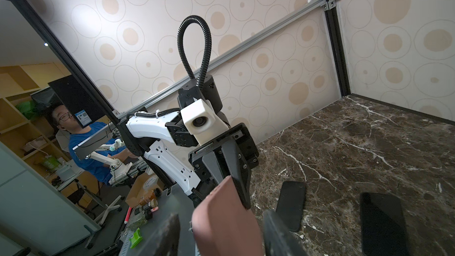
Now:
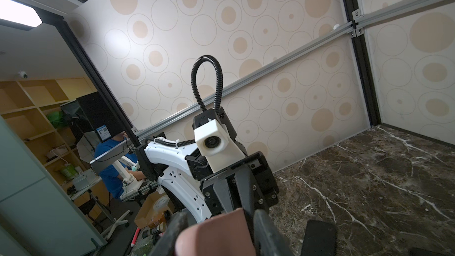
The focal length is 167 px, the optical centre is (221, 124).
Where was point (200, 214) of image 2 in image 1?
[187, 185]
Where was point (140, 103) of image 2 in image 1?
[119, 85]
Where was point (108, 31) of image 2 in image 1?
[74, 7]
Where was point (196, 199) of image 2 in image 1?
[182, 171]
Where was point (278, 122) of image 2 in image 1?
[257, 97]
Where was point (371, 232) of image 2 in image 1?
[333, 185]
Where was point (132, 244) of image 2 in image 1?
[126, 221]
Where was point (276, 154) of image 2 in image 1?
[257, 128]
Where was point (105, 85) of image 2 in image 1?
[78, 67]
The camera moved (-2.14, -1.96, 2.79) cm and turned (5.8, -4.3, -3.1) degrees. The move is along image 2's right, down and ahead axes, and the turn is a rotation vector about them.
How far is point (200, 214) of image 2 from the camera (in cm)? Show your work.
In image 1: (187, 185)
Lens distortion: small, but non-square pixels can throw off triangulation
Estimated depth ≈ 49.3 cm
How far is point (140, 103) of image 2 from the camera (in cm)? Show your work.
In image 1: (119, 85)
Lens distortion: small
Without the rotation = (119, 85) rotated by (-5.8, 4.3, 3.1) degrees = (139, 99)
Disparity in y = 99 - 103 = -4 px, too small to triangulate
Estimated depth ≈ 73.4 cm
